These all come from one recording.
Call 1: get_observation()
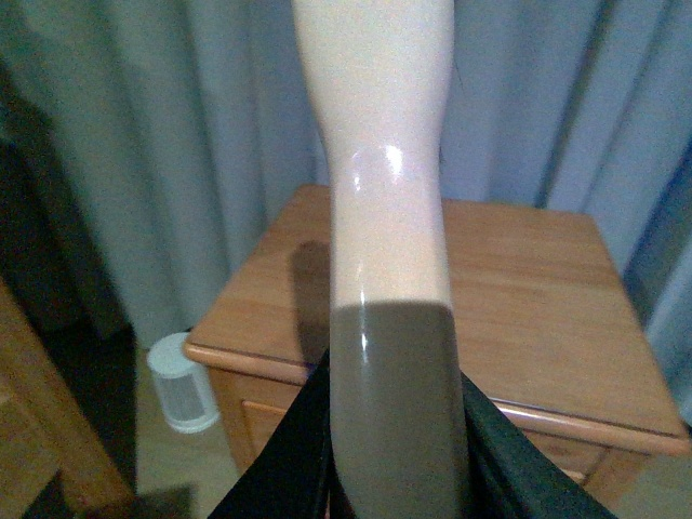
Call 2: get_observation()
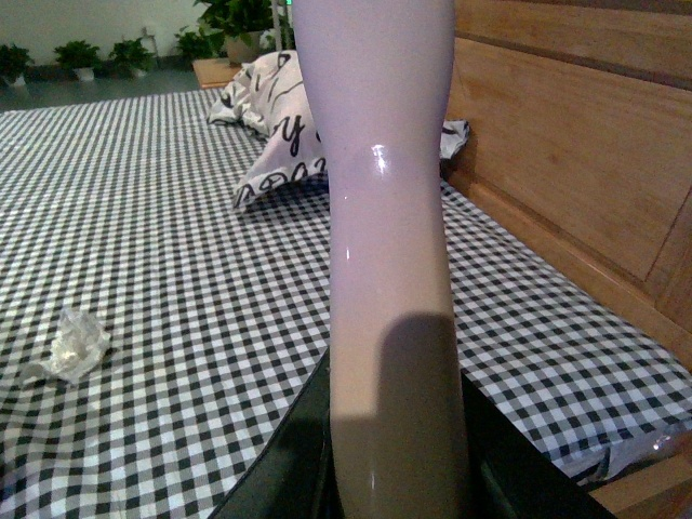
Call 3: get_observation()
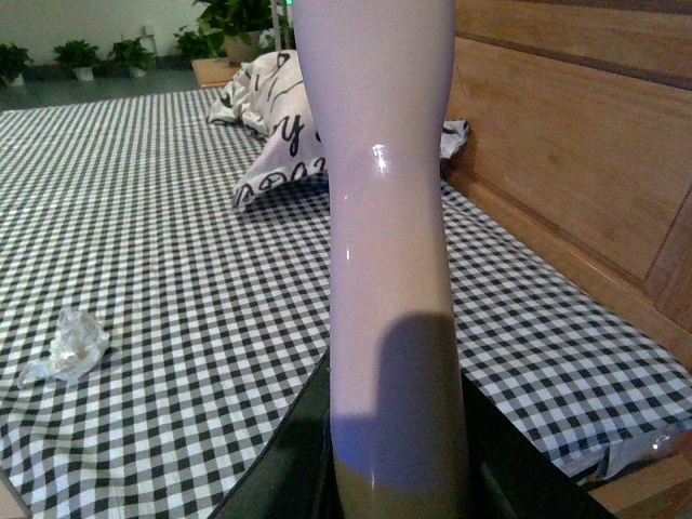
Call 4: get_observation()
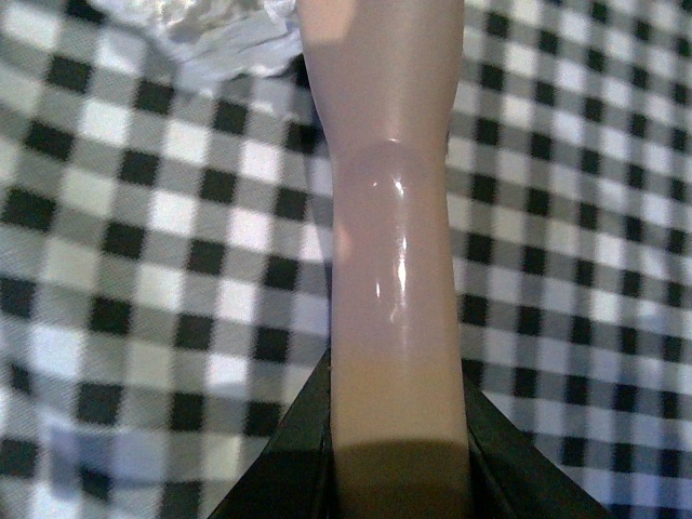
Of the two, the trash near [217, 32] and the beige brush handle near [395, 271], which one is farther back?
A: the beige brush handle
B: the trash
B: the trash
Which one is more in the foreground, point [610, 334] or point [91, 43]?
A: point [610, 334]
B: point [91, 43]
B: point [91, 43]
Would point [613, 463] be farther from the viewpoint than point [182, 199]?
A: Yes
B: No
A: Yes
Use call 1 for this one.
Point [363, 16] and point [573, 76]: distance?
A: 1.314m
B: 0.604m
B: 0.604m
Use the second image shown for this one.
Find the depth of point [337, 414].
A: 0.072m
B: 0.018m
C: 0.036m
A: 0.072m
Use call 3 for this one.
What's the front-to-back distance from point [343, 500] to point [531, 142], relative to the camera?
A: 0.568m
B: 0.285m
A: 0.568m
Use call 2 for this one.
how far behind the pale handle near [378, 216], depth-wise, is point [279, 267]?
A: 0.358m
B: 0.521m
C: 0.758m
B: 0.521m
